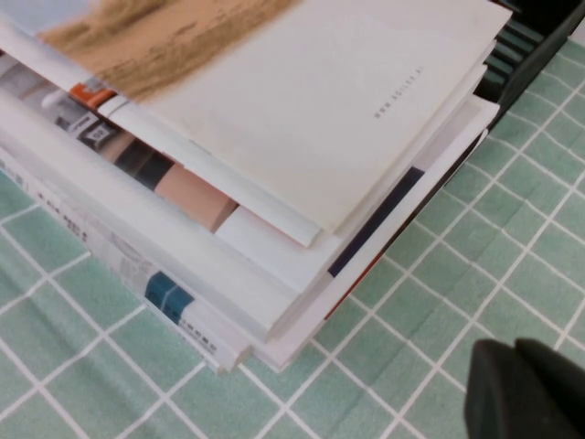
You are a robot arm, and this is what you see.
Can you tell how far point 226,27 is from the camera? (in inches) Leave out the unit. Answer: 11.4
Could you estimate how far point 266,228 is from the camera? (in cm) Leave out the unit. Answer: 23.2
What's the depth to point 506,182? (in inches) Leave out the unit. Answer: 16.1
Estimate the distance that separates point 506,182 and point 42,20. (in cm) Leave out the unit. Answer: 32.0
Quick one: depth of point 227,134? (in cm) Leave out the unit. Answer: 24.7
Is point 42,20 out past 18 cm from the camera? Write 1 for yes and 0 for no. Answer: 1
